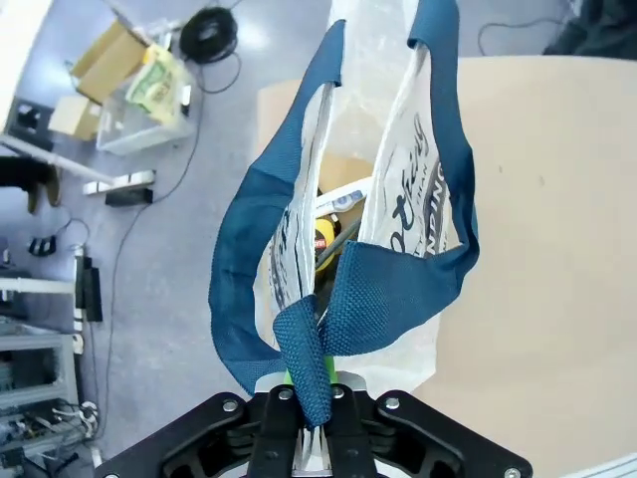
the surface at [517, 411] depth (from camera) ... 37 centimeters
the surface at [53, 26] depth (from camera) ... 216 centimeters
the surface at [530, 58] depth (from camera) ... 41 centimeters
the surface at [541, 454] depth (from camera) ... 35 centimeters
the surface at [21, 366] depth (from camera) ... 140 centimeters
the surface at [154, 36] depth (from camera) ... 169 centimeters
